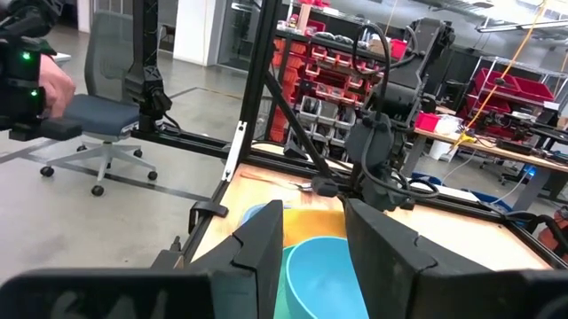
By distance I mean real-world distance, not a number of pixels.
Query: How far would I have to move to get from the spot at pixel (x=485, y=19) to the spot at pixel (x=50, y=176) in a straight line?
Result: ~5.60 metres
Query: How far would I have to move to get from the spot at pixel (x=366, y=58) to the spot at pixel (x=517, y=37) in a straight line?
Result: ~3.77 metres
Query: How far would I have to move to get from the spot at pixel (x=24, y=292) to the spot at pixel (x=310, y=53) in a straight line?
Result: ~2.38 metres
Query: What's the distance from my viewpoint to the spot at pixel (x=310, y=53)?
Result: ~2.24 metres
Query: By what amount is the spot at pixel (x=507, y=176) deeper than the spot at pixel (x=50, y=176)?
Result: ~1.84 metres
